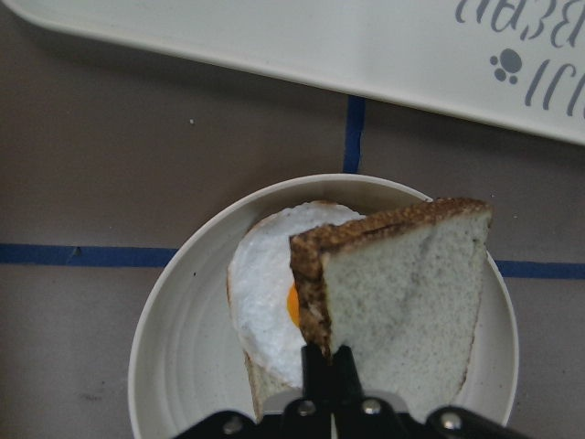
Q1. How far is the bread at (x=411, y=293) from me, looking through this camera?
(1) 11.8 in (2) 6.6 in (3) 3.7 in
A1. (2)

Q2. Which of the surface at (x=411, y=302) or the fried egg at (x=260, y=283) is the shorter distance from the camera?
(1) the fried egg at (x=260, y=283) (2) the surface at (x=411, y=302)
A2. (2)

Q3. What's the depth to the round cream plate at (x=174, y=337)?
(1) 1.2 in (2) 4.3 in (3) 2.3 in (4) 8.1 in
A3. (4)

Q4. Work out how far the surface at (x=438, y=380) is from the round cream plate at (x=174, y=337).
(1) 7.5 in (2) 4.9 in (3) 11.5 in
A4. (2)

Q5. What's the z-distance of the surface at (x=213, y=152) from the camera?
(1) 5.7 in (2) 3.8 in (3) 8.5 in
A5. (3)

Q6. How far are the bread at (x=411, y=293) and the fried egg at (x=260, y=283) from each other?
(1) 1.4 in (2) 2.7 in (3) 0.7 in
A6. (2)

Q7. How far from the camera would you say the surface at (x=510, y=148) is?
(1) 14.9 in (2) 9.7 in (3) 4.2 in (4) 6.4 in
A7. (2)

